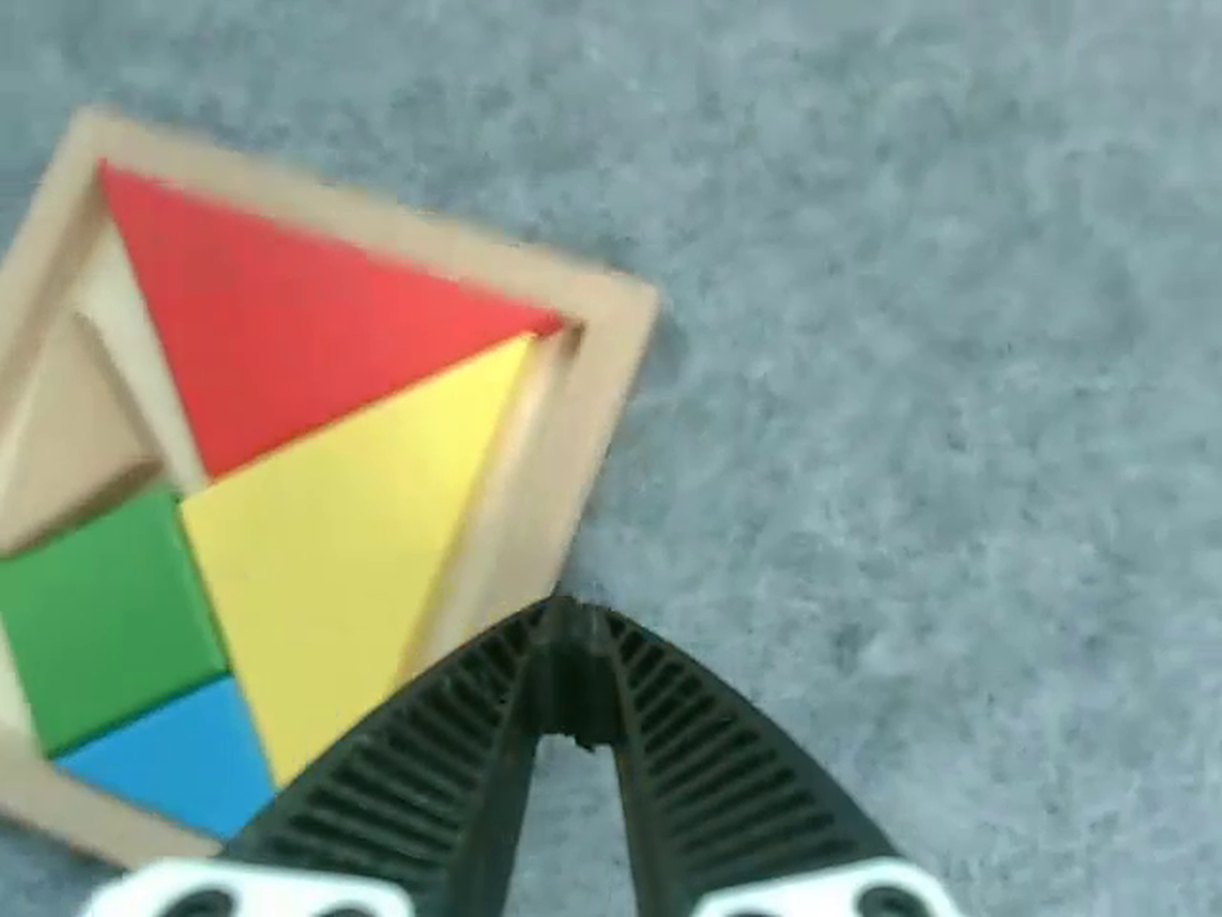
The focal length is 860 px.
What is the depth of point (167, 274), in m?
0.160
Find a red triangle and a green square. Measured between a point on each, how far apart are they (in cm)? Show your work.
Red triangle: pixel (291, 329), depth ~ 15.6 cm
Green square: pixel (104, 606), depth ~ 14.8 cm
Difference in the image plane ~ 5.6 cm
Depth difference = 15.6 - 14.8 = 0.8 cm
Distance = sqrt(difference in the image plane**2 + depth difference**2) = sqrt(5.6**2 + 0.8**2) = 5.7 cm
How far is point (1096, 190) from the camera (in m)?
0.158
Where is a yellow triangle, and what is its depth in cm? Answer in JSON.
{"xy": [319, 543], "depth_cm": 14.7}
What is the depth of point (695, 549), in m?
0.151
